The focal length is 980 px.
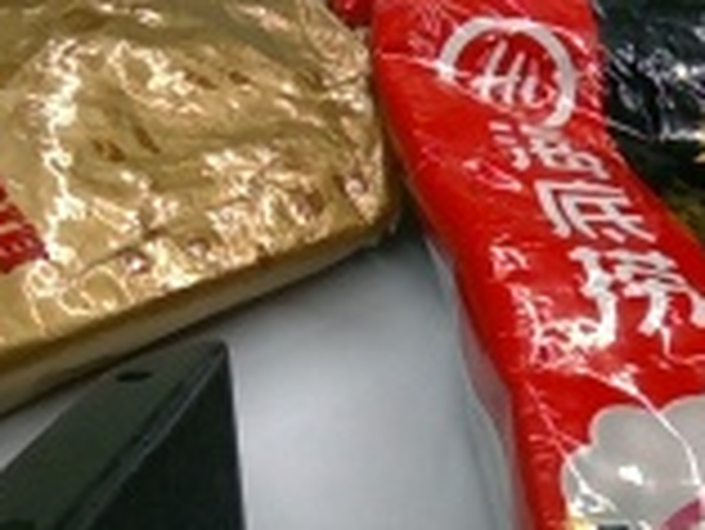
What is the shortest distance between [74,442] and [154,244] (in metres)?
0.07

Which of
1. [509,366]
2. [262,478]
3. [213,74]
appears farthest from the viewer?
[213,74]

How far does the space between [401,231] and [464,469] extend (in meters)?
0.05

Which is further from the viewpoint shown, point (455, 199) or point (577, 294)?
point (455, 199)

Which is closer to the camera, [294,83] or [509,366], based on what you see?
[509,366]

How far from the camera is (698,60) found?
0.20 m

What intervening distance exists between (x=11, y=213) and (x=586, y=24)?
0.11m

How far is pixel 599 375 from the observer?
0.12 meters

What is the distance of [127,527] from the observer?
7.6cm

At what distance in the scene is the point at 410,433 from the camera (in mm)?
158

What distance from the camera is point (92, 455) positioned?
0.257ft

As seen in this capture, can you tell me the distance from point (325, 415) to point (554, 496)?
5.4 centimetres

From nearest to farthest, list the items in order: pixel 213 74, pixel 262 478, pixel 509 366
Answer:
pixel 509 366, pixel 262 478, pixel 213 74

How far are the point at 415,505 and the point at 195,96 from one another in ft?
0.26

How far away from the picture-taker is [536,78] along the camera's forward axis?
0.616 feet

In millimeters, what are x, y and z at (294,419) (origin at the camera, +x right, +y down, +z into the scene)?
(-9, 25, 158)

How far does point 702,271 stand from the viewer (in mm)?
142

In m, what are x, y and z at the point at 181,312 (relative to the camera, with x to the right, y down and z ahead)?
(-0.025, 0.007, 0.152)

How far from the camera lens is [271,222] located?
0.531ft

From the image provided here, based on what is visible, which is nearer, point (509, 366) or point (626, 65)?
point (509, 366)

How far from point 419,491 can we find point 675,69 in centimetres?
10.2

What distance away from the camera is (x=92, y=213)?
0.499 ft

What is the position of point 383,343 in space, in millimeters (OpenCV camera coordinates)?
(6, 14, 172)
